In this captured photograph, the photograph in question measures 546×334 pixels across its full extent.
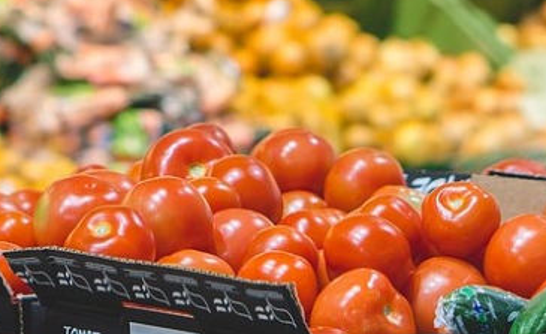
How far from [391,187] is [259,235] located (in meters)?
0.28

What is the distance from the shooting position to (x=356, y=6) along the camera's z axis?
18.3ft

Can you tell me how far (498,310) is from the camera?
1.68m

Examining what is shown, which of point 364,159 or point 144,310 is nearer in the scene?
point 144,310

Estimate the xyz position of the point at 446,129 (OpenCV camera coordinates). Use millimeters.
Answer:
(546, -117, 4915)

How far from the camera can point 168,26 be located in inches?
193

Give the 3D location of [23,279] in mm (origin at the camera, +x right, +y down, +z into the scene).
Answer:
(-315, 141, 1942)

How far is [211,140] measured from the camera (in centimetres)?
241

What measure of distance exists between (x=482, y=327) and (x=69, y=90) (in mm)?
2907

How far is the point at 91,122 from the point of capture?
4421mm

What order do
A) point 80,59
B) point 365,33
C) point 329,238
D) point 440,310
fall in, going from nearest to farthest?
point 440,310 < point 329,238 < point 80,59 < point 365,33

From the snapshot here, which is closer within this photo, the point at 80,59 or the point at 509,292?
the point at 509,292

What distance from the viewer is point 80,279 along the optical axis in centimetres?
183

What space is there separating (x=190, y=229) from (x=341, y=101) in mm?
2925

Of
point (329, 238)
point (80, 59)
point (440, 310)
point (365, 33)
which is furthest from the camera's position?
point (365, 33)

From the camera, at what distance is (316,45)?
5.04 m

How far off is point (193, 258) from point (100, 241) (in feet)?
0.40

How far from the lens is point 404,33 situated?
5551 mm

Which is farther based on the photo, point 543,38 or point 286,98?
point 543,38

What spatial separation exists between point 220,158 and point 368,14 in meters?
3.31

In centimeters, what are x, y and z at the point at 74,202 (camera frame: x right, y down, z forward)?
(-28, 5, 214)

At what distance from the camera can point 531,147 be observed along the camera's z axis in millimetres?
4897

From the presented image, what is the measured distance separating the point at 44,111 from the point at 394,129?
112 cm
